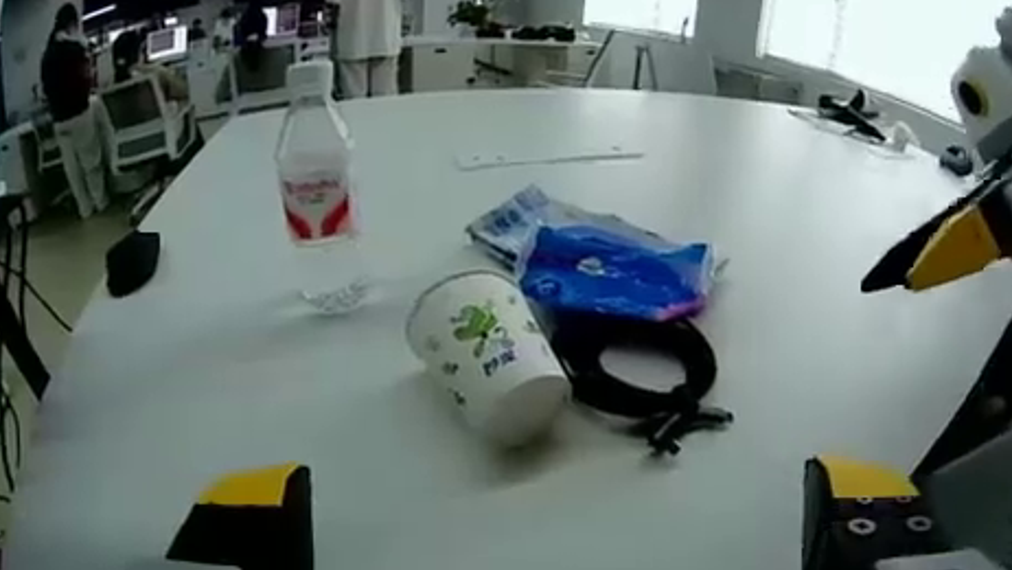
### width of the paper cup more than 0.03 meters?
yes

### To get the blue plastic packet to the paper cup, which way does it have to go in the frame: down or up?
down

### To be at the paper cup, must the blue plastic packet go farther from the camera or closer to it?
closer

